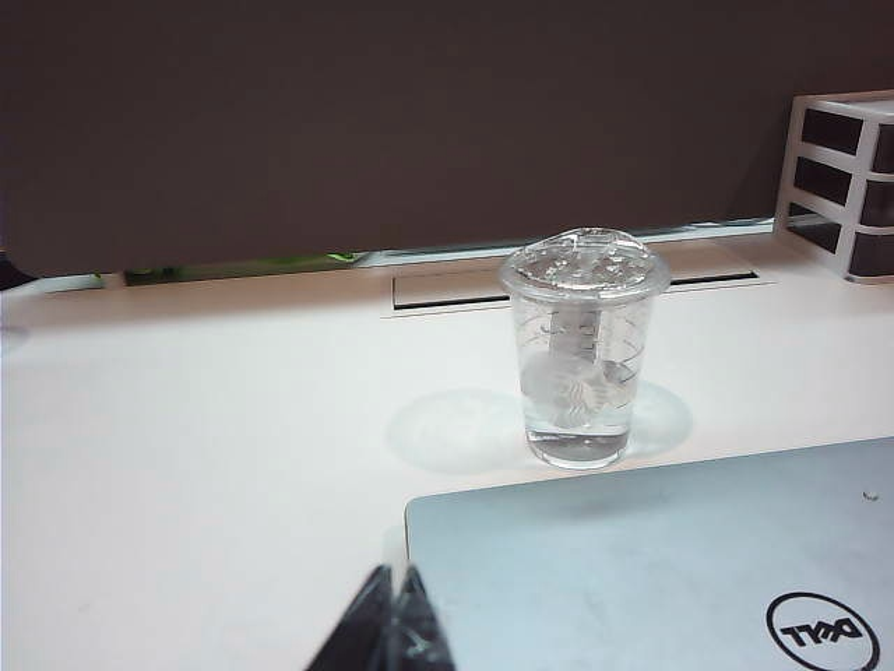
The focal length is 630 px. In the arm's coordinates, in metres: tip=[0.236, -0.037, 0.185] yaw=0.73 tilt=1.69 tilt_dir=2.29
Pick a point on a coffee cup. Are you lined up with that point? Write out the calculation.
Coffee cup: at (583, 350)
Where the gripper would land if lowered vertically: below the picture
Offset right in the picture ≈ 0.071 m
Offset up in the picture ≈ 0.240 m
Picture right, in the arm's axes = (cos(yaw), sin(yaw)) = (cos(0.73), sin(0.73)) = (0.745, 0.667)
Picture up, in the arm's axes = (-sin(yaw), cos(yaw)) = (-0.667, 0.745)
Move = offset right × picture right + offset up × picture up = 0.071 × (0.745, 0.667) + 0.240 × (-0.667, 0.745) = (-0.107, 0.226) m
Target = tip + move = (0.236, -0.037) + (-0.107, 0.226) = (0.129, 0.189) m
Length of the move = √((-0.107)² + 0.226²) = 0.250 m
Lined up (within 0.02 m)? 0.250 ≥ 0.02, so no
